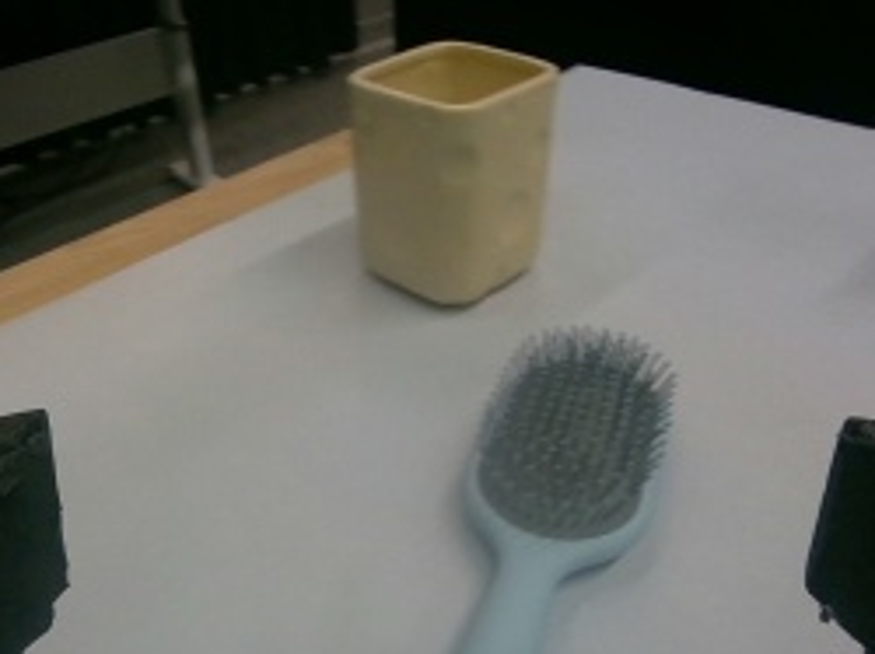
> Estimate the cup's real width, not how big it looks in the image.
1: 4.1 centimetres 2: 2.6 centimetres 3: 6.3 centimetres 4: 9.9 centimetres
4
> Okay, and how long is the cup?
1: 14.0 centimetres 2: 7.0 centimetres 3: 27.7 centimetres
1
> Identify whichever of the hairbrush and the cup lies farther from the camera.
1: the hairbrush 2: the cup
2
